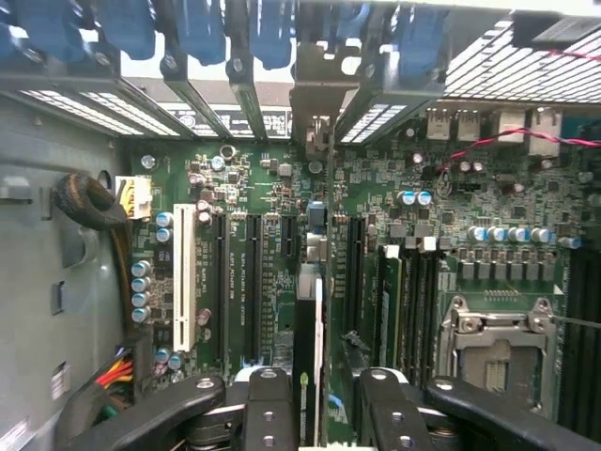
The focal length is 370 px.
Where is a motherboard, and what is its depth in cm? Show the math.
Location: (441, 246)
Endpoints: (132, 299), (569, 264)
Size in pixels = sqrt((569 - 132)^2 + (299 - 264)^2) = 438 px
Physical size ≈ 27.3 cm
Depth = focal length * physical size / size in pixels = 370 * 27.3 / 438 = 23.1 cm
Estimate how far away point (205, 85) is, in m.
0.123
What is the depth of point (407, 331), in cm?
23.0
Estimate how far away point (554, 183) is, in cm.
22.9
